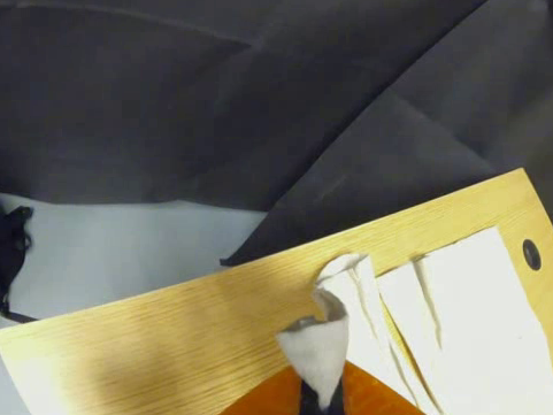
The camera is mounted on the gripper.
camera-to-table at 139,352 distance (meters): 0.200
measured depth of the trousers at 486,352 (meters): 0.287
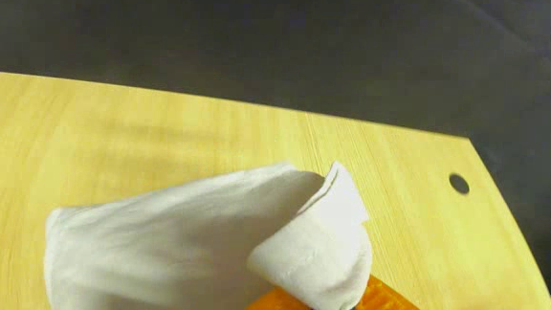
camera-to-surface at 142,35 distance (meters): 0.343
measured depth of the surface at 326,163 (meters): 0.473
